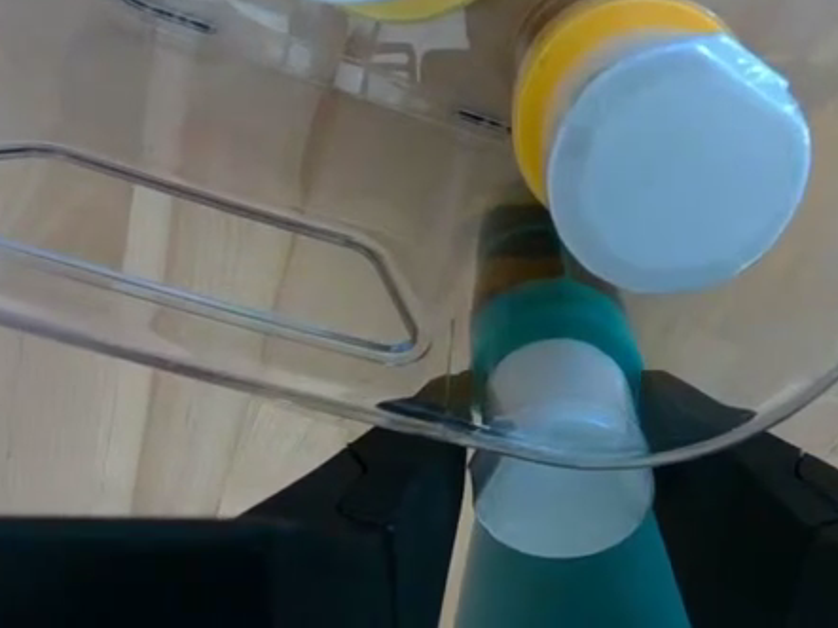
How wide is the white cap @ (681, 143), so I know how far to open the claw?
2.7 cm
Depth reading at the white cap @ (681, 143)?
6.1 cm
